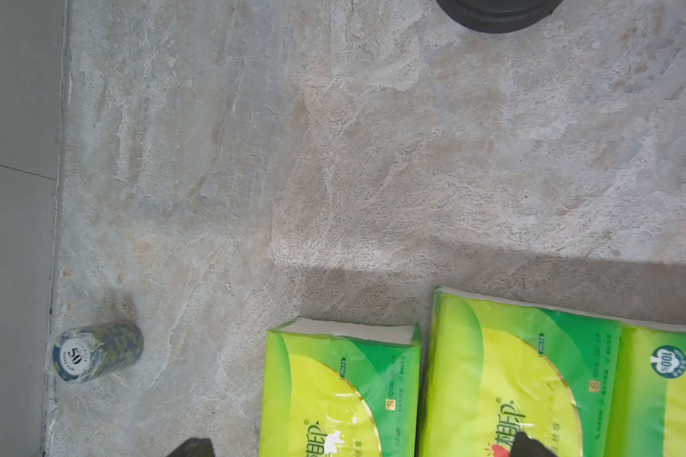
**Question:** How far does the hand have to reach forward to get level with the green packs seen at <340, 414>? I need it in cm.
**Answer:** 6.8

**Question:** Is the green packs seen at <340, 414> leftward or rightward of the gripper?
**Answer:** left

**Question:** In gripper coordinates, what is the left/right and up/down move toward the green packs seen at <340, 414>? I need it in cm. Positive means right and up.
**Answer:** -1.3, -6.6

